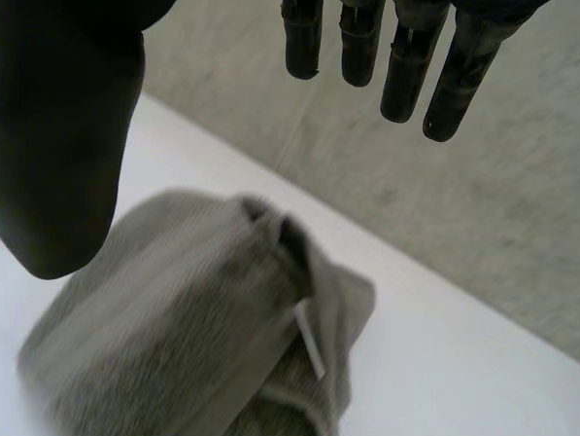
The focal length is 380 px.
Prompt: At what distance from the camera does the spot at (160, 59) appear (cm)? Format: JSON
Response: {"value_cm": 79.3}

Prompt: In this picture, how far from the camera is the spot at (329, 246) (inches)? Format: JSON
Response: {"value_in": 23.7}

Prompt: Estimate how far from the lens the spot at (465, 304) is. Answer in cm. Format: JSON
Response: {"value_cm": 61.0}

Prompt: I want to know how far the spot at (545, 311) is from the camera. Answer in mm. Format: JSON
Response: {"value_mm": 607}

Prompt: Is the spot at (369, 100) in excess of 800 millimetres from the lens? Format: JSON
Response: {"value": false}

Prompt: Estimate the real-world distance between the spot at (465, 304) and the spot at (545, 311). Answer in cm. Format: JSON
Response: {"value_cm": 12.6}

